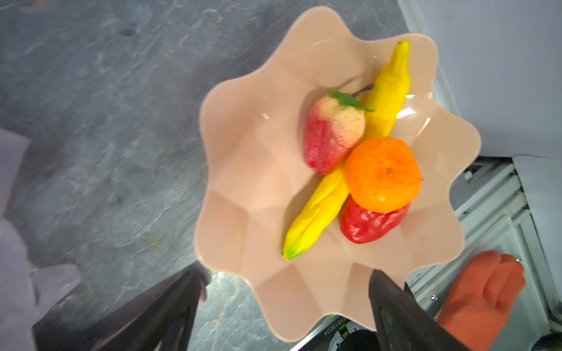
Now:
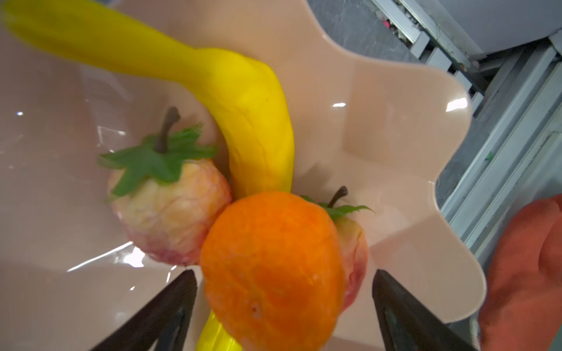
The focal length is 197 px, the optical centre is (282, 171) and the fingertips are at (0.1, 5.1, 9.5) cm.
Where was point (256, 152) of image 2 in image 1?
[383, 119]
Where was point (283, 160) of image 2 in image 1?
[388, 130]
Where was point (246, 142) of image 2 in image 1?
[383, 111]
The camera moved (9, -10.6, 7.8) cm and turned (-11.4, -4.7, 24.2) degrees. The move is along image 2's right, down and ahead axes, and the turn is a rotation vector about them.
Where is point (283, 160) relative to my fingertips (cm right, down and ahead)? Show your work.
Same point in image 1: (388, 130)
Lens distortion: small
With the camera's turn undone = (388, 130) rotated by (11.4, 4.7, -24.2) degrees = (381, 34)
Shift in y = 34 - 160 = -126 px
Pixels from centre = 34 - 171 = -137 px
Depth = (focal length * move down - pixels from centre * move ahead) / shift = (197 * (-10.6) - (-137) * 7.8) / (-126) = (-2088.2 - (-1068.6)) / (-126) = -1019.6 / (-126) = 8.1 cm
Right of the camera = (x - centre x) * depth / focal length = (283 - 282) * 8.1 / 197 = 0.0 cm
Down from the camera = (y - centre y) * depth / focal length = (160 - 171) * 8.1 / 197 = -0.5 cm
From the fingertips = (right, down, depth) - fingertips = (0.0, -0.5, 8.1) - (0.1, 5.1, 9.5) = (-0.1, -5.6, -1.4) cm
Would the fingertips close on that exact spot? no
